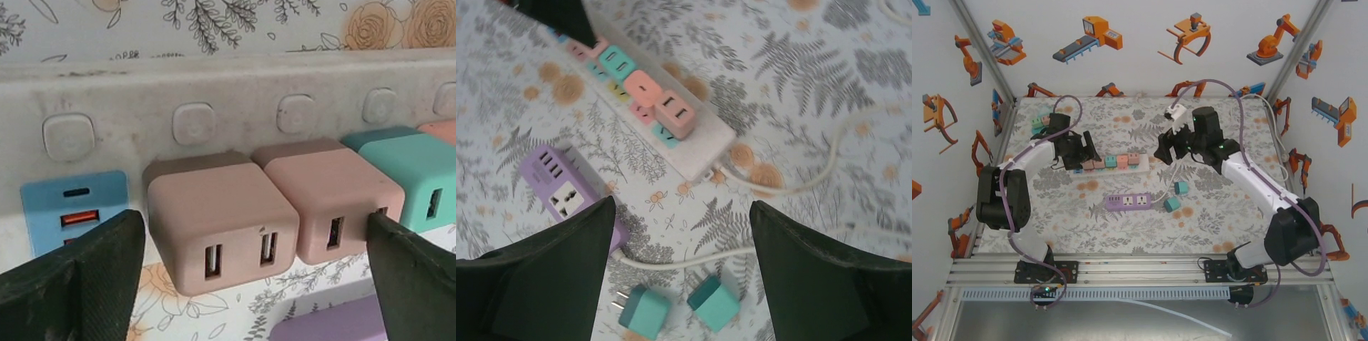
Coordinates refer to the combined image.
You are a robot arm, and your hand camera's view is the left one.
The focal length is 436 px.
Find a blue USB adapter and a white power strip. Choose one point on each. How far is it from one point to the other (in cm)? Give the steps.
Blue USB adapter: at (74, 209), depth ~ 14.6 cm
White power strip: at (265, 110), depth ~ 16.3 cm
Offset in the image plane ~ 7.4 cm
Depth offset = 16.3 - 14.6 = 1.7 cm
Distance = sqrt(offset in the image plane**2 + depth offset**2) = sqrt(7.4**2 + 1.7**2) = 7.6 cm
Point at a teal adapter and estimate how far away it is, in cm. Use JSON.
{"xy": [430, 182], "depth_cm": 15.4}
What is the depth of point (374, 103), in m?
0.181
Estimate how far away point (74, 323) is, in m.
0.095
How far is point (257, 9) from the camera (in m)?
0.180
